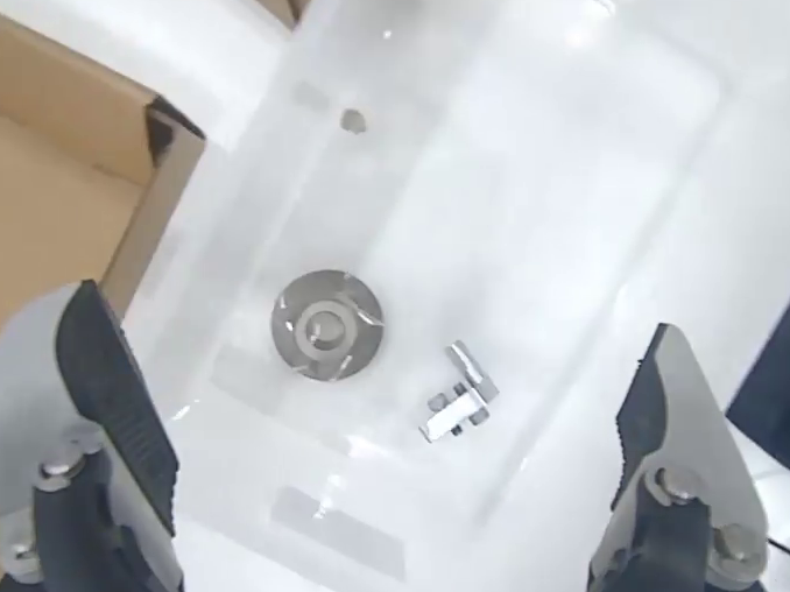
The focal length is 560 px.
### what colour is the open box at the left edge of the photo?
it's a light brown, tan colour.

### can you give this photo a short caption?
a gripper's open jaws over a pale tray holding a few loose parts.

### Width across the metal flange at pixel x=326, y=326, please. Reply in plain English.
About 55 millimetres.

### What distance is the item at pixel x=350, y=120 from the camera at? Reply in plain English.
Approximately 278 millimetres.

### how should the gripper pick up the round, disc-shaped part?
close the jaws gently on opposite sides of its outer rim and lift it straight up.

